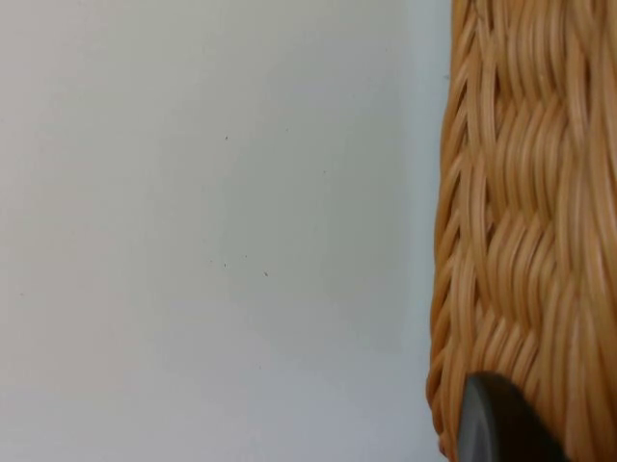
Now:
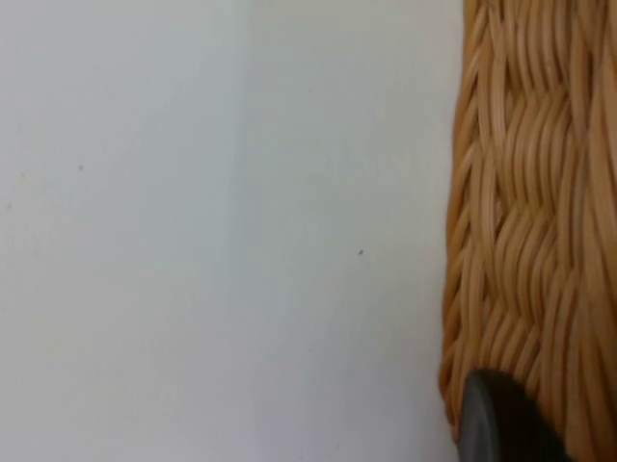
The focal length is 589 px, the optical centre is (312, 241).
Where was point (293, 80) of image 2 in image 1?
[176, 46]
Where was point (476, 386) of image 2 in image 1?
on the gripper
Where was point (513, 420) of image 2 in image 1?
on the gripper
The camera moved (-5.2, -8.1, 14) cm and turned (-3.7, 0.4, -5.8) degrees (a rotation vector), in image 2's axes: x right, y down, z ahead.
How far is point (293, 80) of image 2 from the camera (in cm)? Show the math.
Same point in image 1: (176, 46)
Lens distortion: small
Without the rotation = (176, 46) rotated by (3.7, -0.4, 5.8) degrees = (191, -11)
Disparity in x = 191 − 293 = -102 px
Pixels from centre = 191 − 312 = -121 px
Depth = (focal length × move right − pixels from centre × move ahead) ÷ disparity = (589 × (-5.2) − (-121) × 14) ÷ (-102) = (-3062.8 − (-1694)) ÷ (-102) = -1368.8 ÷ (-102) = 13.4 cm
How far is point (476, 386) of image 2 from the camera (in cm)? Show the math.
Same point in image 1: it moves with the camera, so can't triangulate
Depth by eye ≈ 11.0 cm
